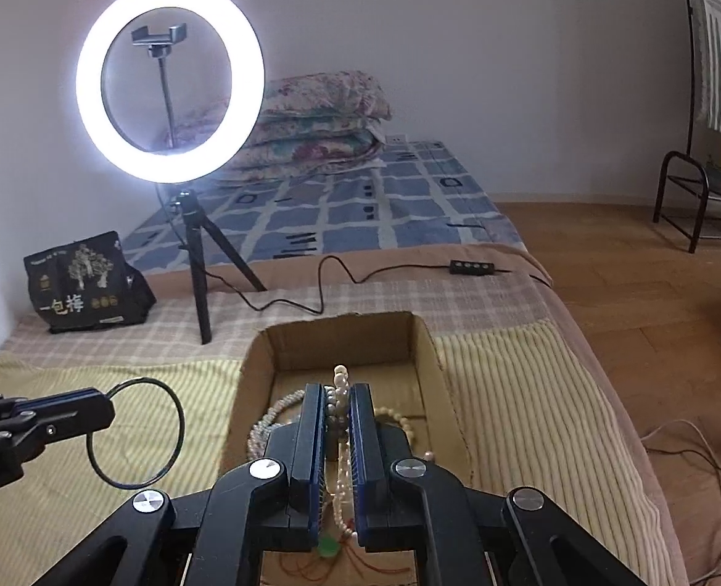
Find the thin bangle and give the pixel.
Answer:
(135,433)

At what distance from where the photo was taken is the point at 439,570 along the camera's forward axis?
4.9 centimetres

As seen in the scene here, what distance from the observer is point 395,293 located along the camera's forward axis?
529 mm

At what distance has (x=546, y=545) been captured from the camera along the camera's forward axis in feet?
0.173

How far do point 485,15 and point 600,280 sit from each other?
3.747 ft

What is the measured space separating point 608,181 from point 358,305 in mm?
1731

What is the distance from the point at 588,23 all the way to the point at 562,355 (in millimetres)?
1691

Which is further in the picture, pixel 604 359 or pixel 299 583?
pixel 604 359

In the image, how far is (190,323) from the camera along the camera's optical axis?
514mm

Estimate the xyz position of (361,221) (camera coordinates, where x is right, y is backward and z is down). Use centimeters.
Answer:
(0.2, -81.3, -15.5)

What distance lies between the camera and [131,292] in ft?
1.648

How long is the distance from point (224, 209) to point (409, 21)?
1.085 metres

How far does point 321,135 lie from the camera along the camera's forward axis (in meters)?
1.099

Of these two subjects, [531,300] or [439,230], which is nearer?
[531,300]

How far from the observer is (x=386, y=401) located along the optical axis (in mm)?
355

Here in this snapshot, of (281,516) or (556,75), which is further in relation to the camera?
(556,75)

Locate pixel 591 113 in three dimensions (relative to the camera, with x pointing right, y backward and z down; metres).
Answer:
(1.089, -1.385, -0.828)

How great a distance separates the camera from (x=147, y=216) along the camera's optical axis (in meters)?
1.071
